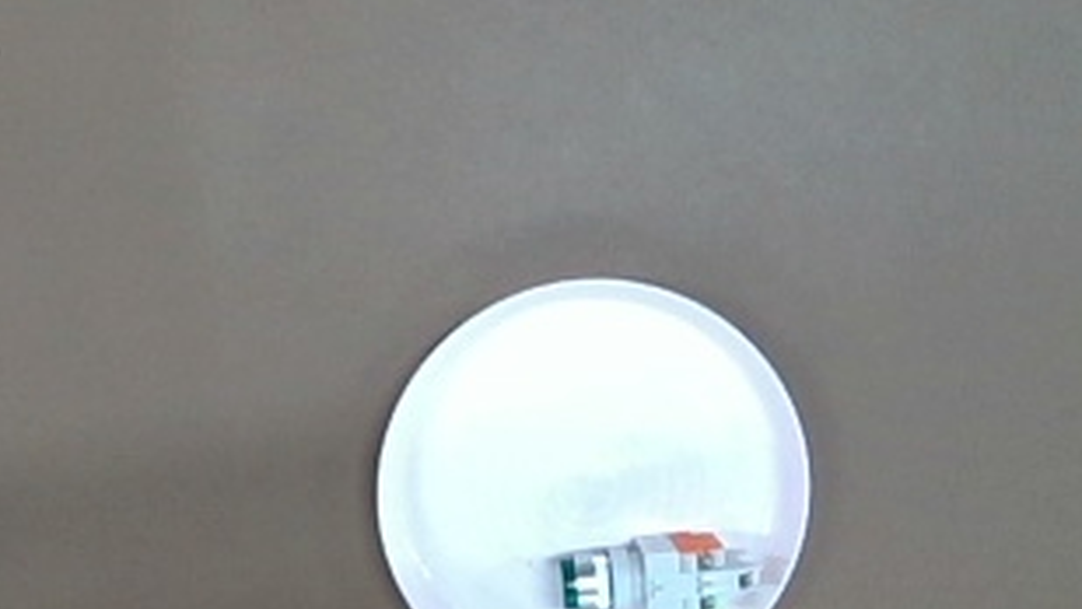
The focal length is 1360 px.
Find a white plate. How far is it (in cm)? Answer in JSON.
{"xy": [593, 411], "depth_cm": 59.1}
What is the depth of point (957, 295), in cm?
57.9
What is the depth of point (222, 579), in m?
0.617
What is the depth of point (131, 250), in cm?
59.4
